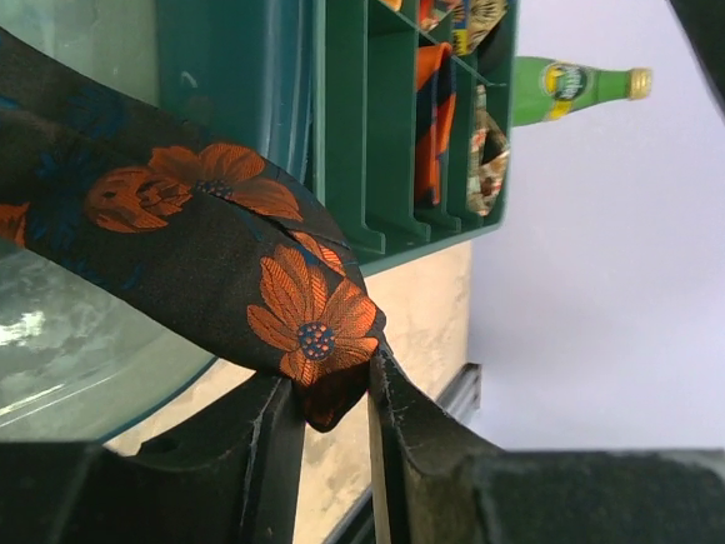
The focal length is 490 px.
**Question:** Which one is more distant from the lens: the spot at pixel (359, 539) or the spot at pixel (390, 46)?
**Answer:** spot at pixel (359, 539)

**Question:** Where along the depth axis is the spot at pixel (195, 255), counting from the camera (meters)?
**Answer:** 0.111

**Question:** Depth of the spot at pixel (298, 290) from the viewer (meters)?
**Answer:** 0.115

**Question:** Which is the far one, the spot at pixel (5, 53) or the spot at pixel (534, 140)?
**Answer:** spot at pixel (534, 140)

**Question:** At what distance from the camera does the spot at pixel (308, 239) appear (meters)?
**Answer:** 0.122

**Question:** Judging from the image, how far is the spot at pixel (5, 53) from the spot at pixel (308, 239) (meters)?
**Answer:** 0.098

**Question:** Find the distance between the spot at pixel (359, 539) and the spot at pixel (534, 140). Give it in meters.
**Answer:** 0.527

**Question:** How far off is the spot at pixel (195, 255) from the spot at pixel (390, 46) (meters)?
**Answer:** 0.199

